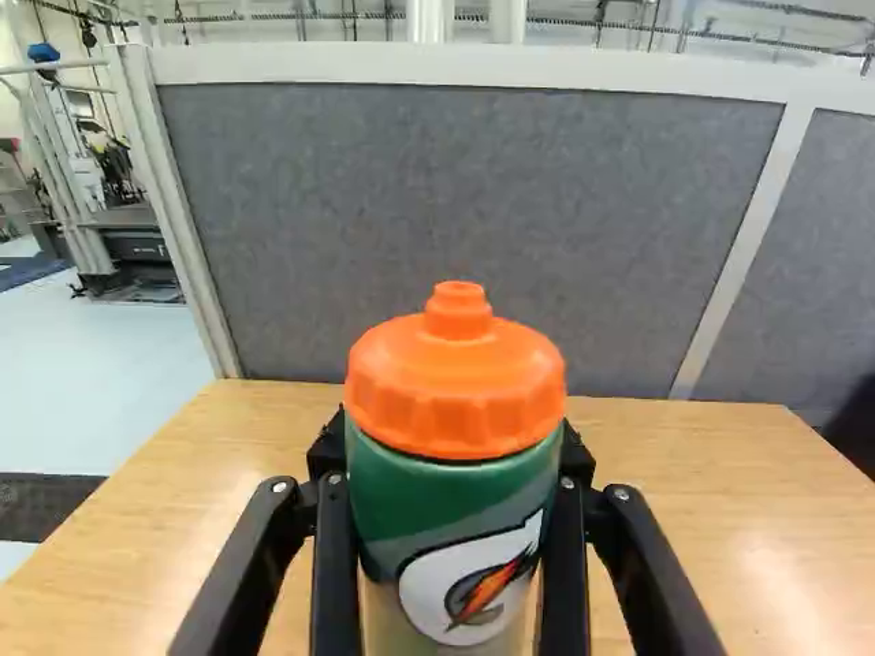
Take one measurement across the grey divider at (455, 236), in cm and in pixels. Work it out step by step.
Actual size: about 80.6 cm
Edge pixels: (196, 224), (727, 249)
Apparent size = sqrt((727 - 196)^2 + (249 - 224)^2) = 532 px
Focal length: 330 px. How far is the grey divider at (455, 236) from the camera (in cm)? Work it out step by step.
Distance from the camera = focal length * actual size / apparent size = 330 * 80.6 / 532 = 50.0 cm
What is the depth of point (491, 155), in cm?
43.7
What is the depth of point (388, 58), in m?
0.39
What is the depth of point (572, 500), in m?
0.12
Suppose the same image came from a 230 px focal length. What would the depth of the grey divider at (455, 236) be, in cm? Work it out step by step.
Distance from the camera = focal length * actual size / apparent size = 230 * 80.6 / 532 = 34.8 cm
